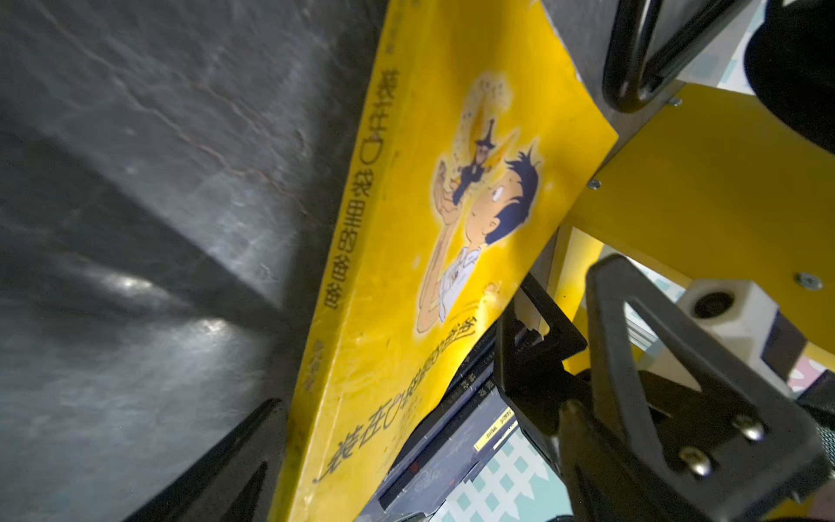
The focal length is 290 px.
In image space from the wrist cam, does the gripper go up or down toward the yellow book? Move up in the image.
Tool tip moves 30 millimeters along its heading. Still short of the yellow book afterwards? yes
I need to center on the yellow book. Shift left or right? I'd say right.
